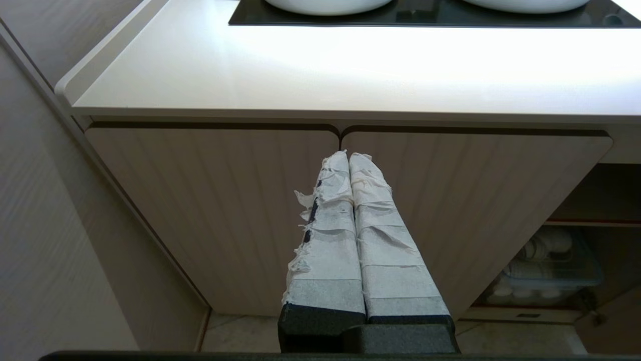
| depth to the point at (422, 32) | 62.5 cm |
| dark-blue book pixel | no dark-blue book in view |
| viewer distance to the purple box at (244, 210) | not in view |
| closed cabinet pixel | (211, 200) |
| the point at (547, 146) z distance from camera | 49.5 cm |
